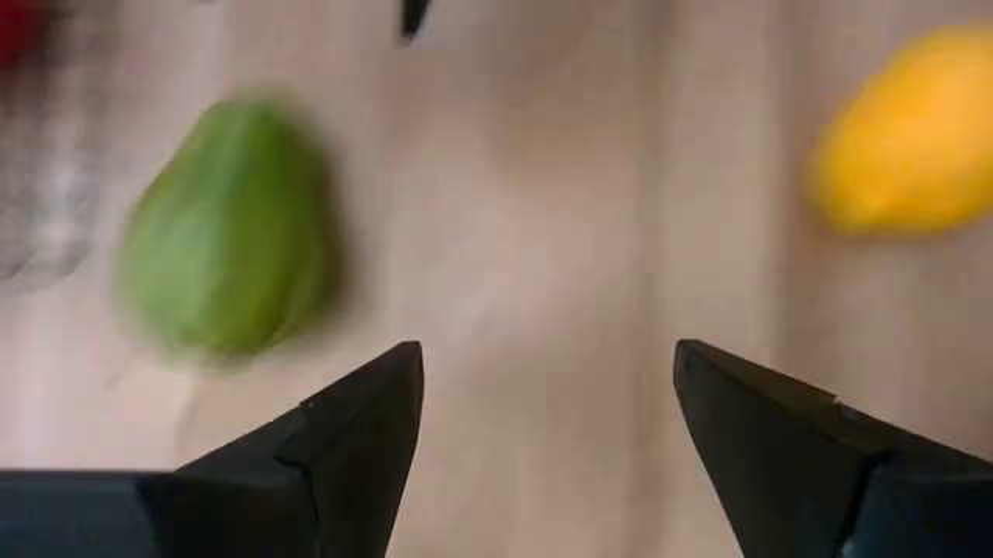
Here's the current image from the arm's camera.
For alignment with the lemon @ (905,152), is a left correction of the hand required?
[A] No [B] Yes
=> A
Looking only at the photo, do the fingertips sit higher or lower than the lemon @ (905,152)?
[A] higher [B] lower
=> B
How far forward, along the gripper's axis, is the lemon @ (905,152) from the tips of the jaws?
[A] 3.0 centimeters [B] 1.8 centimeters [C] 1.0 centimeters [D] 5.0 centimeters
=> D
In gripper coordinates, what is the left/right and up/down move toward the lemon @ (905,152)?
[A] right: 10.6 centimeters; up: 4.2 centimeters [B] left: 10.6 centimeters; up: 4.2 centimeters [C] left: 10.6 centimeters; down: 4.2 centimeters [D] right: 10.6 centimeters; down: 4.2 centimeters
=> A
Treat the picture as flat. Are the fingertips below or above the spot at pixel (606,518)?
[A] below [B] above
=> B
